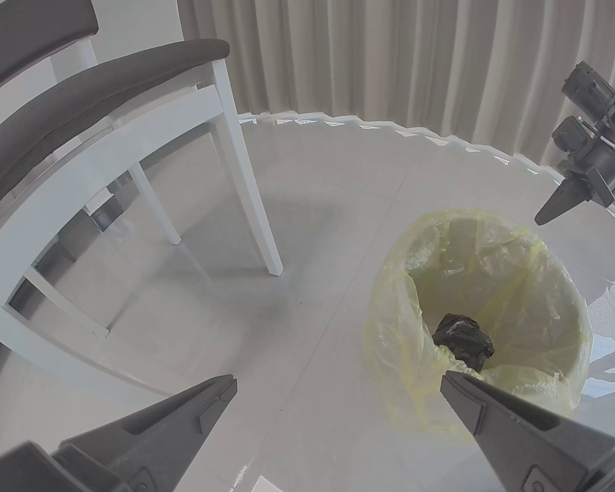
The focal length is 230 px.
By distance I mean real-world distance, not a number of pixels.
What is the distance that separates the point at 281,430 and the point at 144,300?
492mm

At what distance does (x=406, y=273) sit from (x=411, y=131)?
1258mm

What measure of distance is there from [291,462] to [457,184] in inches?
37.88

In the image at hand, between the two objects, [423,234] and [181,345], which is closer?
[423,234]

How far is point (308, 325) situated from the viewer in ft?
1.44

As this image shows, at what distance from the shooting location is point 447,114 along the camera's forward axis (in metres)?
0.94

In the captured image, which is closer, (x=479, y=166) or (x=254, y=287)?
(x=254, y=287)

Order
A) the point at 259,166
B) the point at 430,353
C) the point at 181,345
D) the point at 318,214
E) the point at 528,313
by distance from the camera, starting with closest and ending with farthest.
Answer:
the point at 430,353 < the point at 528,313 < the point at 181,345 < the point at 318,214 < the point at 259,166

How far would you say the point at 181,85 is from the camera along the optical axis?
0.20m

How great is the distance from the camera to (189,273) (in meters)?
0.58

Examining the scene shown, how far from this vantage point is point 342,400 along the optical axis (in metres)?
0.33

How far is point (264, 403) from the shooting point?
339 millimetres

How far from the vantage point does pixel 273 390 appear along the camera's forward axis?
0.35 metres

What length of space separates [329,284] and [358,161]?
0.62m

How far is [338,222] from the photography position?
643 mm

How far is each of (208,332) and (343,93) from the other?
4.593ft

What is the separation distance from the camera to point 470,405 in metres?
0.06

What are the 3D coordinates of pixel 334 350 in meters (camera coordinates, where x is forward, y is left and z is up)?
(0.394, -0.049, -0.196)

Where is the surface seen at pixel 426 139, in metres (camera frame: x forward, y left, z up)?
(1.053, -0.622, 0.584)

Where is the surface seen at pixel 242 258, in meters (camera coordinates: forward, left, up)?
(0.593, 0.174, -0.032)

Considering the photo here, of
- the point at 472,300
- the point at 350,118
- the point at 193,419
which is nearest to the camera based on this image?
the point at 193,419

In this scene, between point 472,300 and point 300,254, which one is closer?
point 472,300

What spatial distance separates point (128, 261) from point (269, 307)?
562mm
